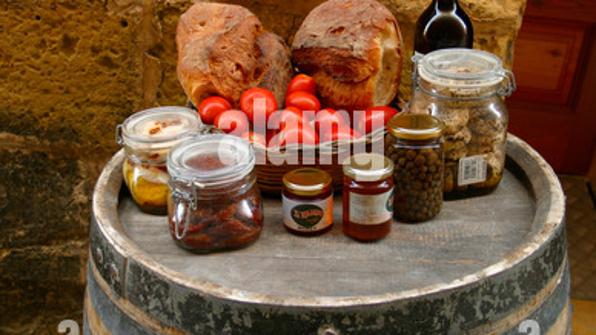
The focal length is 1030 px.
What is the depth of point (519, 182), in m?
1.403
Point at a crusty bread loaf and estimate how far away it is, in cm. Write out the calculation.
Location: (350, 53)
Endpoints: (326, 2), (377, 105)
Span in the image = √((377 - 326)² + (105 - 2)²) = 115 px
Physical span ≈ 16.1 cm
Distance from the camera = focal length × physical span / span in the image = 1030 × 16.1 / 115 = 144.2 cm
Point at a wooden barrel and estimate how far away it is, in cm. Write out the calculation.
Location: (340, 289)
Endpoints: (86, 303), (566, 275)
Span in the image = √((566 - 86)² + (303 - 275)²) = 481 px
Physical span ≈ 55.4 cm
Distance from the camera = focal length × physical span / span in the image = 1030 × 55.4 / 481 = 118.6 cm
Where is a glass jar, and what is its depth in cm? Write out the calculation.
Location: (466, 116)
Endpoints: (453, 49), (481, 194)
Span in the image = √((481 - 453)² + (194 - 49)²) = 148 px
Physical span ≈ 19.1 cm
Distance from the camera = focal length × physical span / span in the image = 1030 × 19.1 / 148 = 132.9 cm
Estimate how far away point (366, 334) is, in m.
1.123
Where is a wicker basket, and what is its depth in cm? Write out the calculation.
Location: (309, 159)
Endpoints: (257, 172), (381, 143)
Span in the image = √((381 - 257)² + (172 - 143)²) = 127 px
Physical span ≈ 16.4 cm
Distance from the camera = focal length × physical span / span in the image = 1030 × 16.4 / 127 = 133.0 cm
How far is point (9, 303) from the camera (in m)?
1.873
